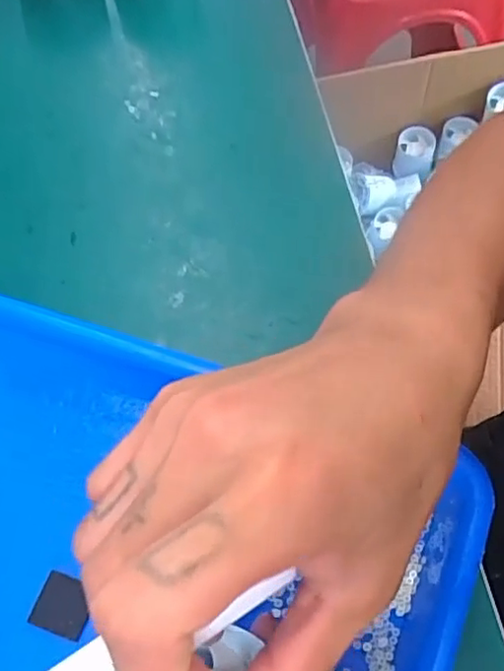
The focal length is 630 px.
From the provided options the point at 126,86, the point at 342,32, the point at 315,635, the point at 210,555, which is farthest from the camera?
the point at 342,32

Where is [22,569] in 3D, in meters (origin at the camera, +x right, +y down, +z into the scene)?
(-0.109, 0.113, 0.292)

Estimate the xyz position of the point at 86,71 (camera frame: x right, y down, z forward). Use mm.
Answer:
(-102, -159, 430)

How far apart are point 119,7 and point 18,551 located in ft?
1.16

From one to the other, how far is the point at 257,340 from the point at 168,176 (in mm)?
116

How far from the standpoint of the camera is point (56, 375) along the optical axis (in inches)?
12.44

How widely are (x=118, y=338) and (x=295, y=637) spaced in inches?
7.40

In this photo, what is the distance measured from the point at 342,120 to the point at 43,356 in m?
0.67

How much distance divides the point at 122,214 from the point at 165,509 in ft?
0.86

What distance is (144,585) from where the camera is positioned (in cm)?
11.7

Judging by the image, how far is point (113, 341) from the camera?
0.31 m

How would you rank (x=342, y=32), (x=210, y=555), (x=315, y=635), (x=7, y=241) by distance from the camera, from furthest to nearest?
(x=342, y=32), (x=7, y=241), (x=315, y=635), (x=210, y=555)

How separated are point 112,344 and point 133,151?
0.14 m

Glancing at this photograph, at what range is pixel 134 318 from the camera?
1.126 feet

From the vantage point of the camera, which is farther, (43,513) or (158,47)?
(158,47)

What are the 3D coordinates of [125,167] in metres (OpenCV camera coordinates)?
(-0.073, -0.095, 0.395)

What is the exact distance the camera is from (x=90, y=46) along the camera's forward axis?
44.3 centimetres

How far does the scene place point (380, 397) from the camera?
16.3 cm

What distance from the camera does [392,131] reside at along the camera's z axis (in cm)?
89.5

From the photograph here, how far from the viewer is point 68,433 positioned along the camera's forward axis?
1.022 ft

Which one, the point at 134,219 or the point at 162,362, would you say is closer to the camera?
the point at 162,362

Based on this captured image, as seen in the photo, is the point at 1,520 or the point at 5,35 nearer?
the point at 1,520

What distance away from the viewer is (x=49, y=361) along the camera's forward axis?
0.32 metres
